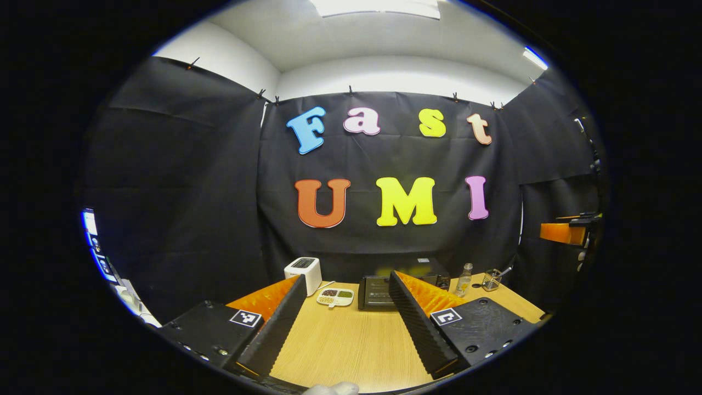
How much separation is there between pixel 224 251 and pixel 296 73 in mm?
1824

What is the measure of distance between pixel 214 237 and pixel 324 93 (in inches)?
49.91

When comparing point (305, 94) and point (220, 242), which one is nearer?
point (220, 242)

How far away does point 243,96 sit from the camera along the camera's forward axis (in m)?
0.708

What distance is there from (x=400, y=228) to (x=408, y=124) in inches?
27.61

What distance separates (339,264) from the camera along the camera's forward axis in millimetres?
859

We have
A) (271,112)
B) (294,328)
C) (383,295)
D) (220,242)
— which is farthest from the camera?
(271,112)

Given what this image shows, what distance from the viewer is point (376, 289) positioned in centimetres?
52.6

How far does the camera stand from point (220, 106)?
1.933 feet

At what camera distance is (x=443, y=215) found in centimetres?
83.8

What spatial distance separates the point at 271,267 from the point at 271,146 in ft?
2.677

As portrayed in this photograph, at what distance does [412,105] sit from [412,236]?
3.047 ft

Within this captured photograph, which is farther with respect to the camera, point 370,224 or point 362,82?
point 362,82

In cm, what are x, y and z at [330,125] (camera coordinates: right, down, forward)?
(-11.5, -52.7, 97.5)

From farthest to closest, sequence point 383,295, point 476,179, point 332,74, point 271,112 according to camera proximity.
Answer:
1. point 332,74
2. point 271,112
3. point 476,179
4. point 383,295

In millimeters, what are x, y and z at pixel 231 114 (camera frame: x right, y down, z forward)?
(-635, -530, 669)

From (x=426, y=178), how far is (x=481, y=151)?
0.466 m

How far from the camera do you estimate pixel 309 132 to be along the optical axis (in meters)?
0.967

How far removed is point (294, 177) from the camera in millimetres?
947

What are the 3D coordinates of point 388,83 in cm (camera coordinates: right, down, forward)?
(29.1, -100.1, 99.3)

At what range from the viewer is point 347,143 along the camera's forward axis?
95.4cm

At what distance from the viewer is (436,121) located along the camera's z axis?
0.911 meters
